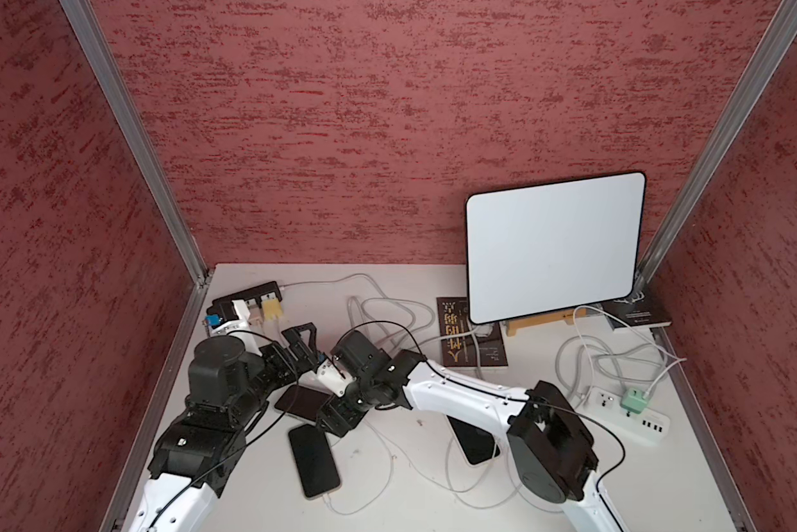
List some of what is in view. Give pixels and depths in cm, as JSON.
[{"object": "left phone pink case", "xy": [309, 441], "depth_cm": 92.9}, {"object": "wooden panel stand", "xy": [512, 328], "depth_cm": 108.2}, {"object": "dark book", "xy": [466, 343], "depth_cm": 107.7}]
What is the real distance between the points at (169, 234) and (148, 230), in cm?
10.1
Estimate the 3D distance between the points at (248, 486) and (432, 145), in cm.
77.5
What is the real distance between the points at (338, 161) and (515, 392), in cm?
67.1
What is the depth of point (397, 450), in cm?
92.6
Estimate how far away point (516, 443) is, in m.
0.543
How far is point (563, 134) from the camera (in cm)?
96.9
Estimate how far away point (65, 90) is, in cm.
77.3
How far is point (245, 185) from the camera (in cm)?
106.7
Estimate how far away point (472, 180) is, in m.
1.051
